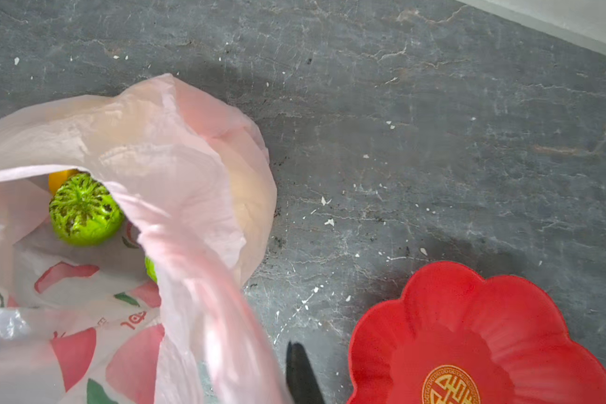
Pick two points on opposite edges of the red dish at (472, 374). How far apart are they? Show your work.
Actual span: about 22.9 cm
Edge pixels: (349, 359), (596, 359)
Apparent span = 596 - 349 = 247 px
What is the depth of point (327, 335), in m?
0.339
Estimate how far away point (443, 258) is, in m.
0.361
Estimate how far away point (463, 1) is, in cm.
45.4
